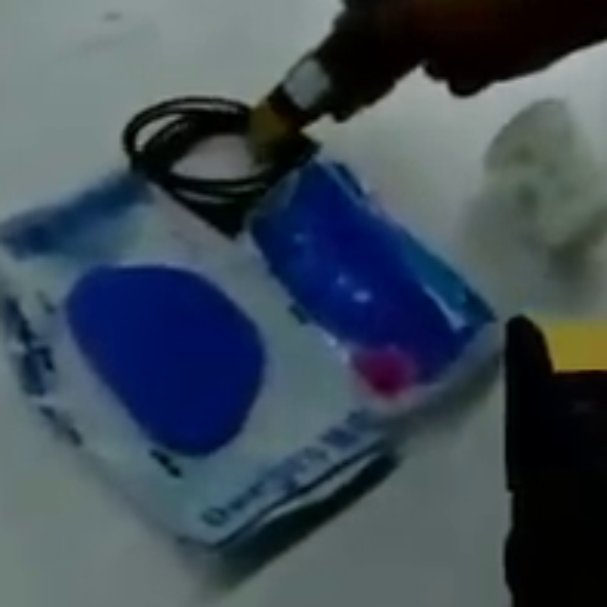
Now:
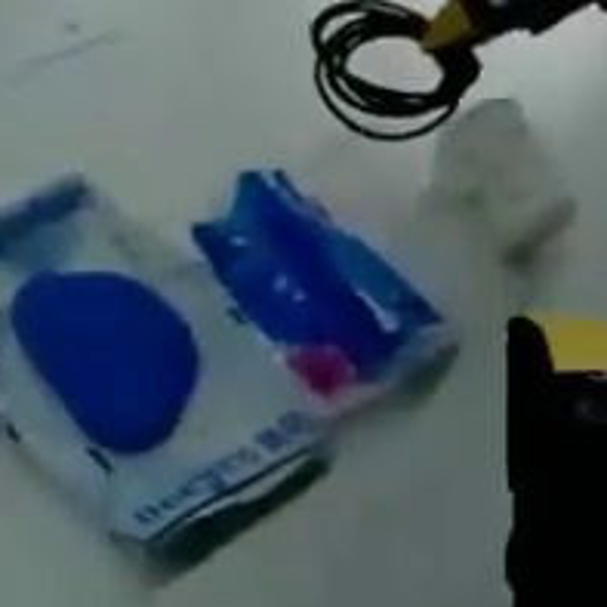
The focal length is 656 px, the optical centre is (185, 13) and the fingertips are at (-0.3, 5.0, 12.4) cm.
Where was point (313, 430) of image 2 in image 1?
[380, 430]
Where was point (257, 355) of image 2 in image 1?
[321, 354]
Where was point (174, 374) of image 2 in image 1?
[239, 372]
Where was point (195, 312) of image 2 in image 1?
[258, 309]
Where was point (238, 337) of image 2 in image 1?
[301, 335]
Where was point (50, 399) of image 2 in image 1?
[110, 398]
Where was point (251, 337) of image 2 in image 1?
[314, 335]
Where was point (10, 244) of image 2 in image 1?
[63, 238]
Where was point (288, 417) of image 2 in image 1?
[354, 416]
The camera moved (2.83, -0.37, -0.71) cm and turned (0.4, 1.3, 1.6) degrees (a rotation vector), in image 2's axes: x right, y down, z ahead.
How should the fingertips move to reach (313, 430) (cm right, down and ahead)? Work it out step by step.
In image 1: (380, 430)
Lens distortion: too large to triangulate
Depth ≈ 24.2 cm
Right of the camera ≈ 5.6 cm
Down from the camera ≈ 18.3 cm
From the fingertips = (right, down, depth) - fingertips = (5.6, 18.3, 24.2) - (-0.3, 5.0, 12.4) = (5.9, 13.3, 11.8) cm
Between the fingers? no
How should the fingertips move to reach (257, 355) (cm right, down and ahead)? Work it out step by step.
In image 1: (321, 354)
Lens distortion: too large to triangulate
Depth ≈ 28.4 cm
Right of the camera ≈ 3.5 cm
Down from the camera ≈ 16.5 cm
From the fingertips = (right, down, depth) - fingertips = (3.5, 16.5, 28.4) - (-0.3, 5.0, 12.4) = (3.8, 11.5, 16.0) cm
Between the fingers? no
